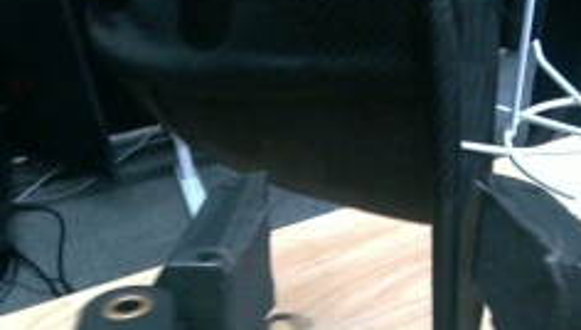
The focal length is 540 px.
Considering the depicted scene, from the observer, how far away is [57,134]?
1.834 meters

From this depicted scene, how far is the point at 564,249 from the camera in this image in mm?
75

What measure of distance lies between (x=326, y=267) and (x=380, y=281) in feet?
0.170

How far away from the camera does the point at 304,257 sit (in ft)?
1.615

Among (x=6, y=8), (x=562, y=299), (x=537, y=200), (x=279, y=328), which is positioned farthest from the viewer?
(x=6, y=8)

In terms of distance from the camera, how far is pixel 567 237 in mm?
78

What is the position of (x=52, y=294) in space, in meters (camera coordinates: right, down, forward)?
(-0.605, 0.332, 1.384)

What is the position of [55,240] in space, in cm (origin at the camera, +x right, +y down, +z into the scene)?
(-68.3, 22.2, 159.2)

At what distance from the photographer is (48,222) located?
1673mm

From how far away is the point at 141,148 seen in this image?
2.037 meters

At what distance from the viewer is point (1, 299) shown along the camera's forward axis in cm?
138.6

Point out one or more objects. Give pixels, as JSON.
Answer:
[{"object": "cap", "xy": [296, 52]}]

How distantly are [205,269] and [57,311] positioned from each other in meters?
0.446

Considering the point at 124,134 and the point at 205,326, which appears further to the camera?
the point at 124,134

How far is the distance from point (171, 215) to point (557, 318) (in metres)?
1.630

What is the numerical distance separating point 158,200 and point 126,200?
10.8cm

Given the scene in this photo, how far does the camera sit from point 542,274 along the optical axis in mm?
76

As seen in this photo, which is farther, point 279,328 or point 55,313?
point 55,313
